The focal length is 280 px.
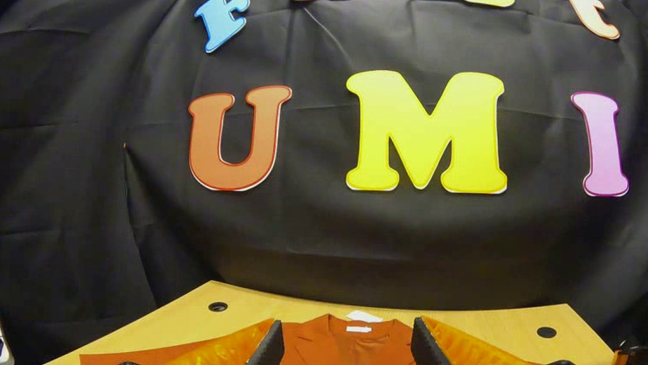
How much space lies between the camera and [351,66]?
1.971ft

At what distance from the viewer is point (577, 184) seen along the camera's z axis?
1.434ft

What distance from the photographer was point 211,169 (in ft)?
2.297

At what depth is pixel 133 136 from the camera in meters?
0.725

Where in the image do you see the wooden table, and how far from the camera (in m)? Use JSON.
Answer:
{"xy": [493, 328], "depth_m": 0.458}

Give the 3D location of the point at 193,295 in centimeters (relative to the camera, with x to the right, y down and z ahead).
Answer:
(-40.8, 37.0, 70.3)

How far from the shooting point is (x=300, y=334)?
1.723 feet

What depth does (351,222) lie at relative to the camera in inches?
23.71

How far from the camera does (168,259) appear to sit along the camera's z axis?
0.795m

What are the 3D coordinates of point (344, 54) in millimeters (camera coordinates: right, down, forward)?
(41, -358, 608)

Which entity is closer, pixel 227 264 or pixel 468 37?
pixel 468 37

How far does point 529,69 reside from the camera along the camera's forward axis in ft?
1.567

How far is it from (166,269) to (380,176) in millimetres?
777

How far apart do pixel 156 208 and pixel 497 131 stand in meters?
0.962

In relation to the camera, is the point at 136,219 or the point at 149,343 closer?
the point at 149,343

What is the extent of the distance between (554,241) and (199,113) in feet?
3.298

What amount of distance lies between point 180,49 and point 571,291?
1444 millimetres
